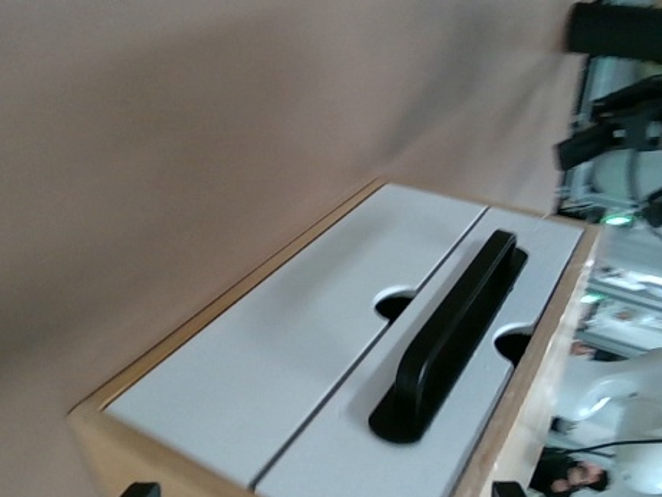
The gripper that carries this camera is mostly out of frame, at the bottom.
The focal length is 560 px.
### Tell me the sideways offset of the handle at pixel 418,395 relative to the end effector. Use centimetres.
Estimate: 3.8cm to the right.

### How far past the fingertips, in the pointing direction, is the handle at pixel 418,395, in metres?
Roughly 0.114m ahead of the tips.

